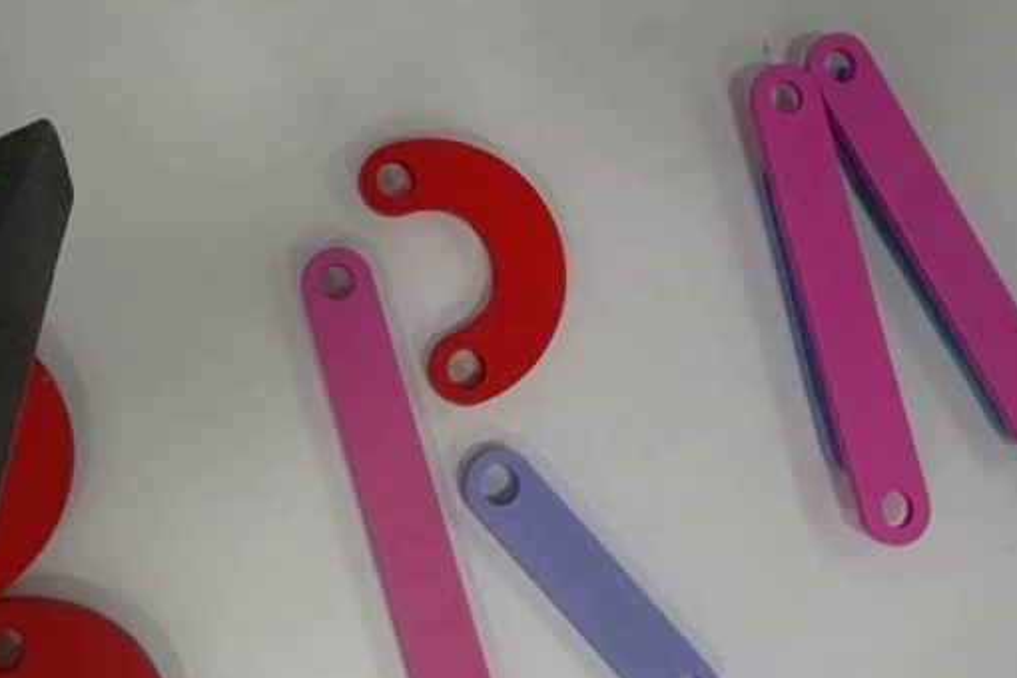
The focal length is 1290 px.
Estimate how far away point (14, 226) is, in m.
0.11
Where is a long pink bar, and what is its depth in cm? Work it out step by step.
Location: (802, 168)
Opposite edges: (771, 66), (897, 542)
Apparent size = √((897 - 771)² + (542 - 66)²) = 492 px
Real size ≈ 13.0 cm
Distance from the camera = focal length × real size / apparent size = 1290 × 13.0 / 492 = 34.1 cm
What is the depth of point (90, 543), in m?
0.30
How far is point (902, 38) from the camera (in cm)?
37.2
